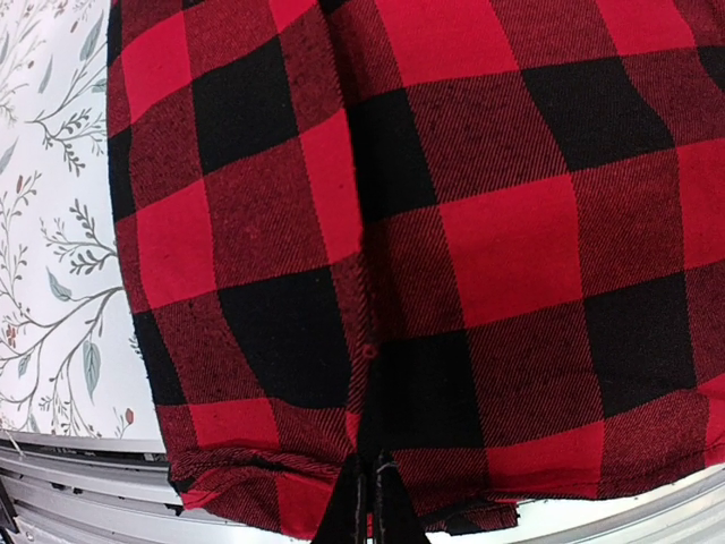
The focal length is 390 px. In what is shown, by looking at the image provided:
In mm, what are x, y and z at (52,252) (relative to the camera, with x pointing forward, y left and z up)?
(157, 164, 9)

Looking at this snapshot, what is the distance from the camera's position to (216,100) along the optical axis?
12.1cm

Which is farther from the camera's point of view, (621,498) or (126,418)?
(126,418)

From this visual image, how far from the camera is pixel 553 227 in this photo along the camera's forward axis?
0.099 metres

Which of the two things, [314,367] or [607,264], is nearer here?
[607,264]

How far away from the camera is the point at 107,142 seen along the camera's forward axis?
0.449ft

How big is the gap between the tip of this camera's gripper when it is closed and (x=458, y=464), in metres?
0.034

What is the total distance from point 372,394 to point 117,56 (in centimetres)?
17.8

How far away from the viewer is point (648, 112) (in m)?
0.089

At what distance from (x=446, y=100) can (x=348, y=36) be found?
39 mm

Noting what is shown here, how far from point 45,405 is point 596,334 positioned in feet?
0.906

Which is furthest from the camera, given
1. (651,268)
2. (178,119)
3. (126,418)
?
(126,418)

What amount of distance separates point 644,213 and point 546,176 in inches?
1.30

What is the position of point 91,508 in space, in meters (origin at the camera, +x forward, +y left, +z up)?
(0.166, 0.171, -0.149)

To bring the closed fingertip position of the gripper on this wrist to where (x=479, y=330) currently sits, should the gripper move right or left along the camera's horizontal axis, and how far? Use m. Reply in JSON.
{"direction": "right", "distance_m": 0.032}

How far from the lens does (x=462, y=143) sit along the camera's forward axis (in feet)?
0.340

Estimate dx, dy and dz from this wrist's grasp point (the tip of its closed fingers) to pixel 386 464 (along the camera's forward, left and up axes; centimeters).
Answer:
(-1.0, -0.4, 0.7)

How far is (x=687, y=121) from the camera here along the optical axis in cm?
8.5

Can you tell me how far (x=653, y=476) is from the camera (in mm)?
93

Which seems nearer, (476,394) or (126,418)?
(476,394)

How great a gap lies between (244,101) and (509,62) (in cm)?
8.7

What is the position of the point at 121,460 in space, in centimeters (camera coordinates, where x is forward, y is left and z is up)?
(15.9, 12.8, -10.1)

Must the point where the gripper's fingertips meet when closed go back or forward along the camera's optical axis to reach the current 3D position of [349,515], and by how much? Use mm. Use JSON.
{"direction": "back", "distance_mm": 29}

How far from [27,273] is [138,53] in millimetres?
141

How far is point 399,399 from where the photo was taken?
0.113 metres

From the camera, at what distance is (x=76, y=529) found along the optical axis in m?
0.174

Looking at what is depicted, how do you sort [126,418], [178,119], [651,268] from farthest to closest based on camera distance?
1. [126,418]
2. [178,119]
3. [651,268]
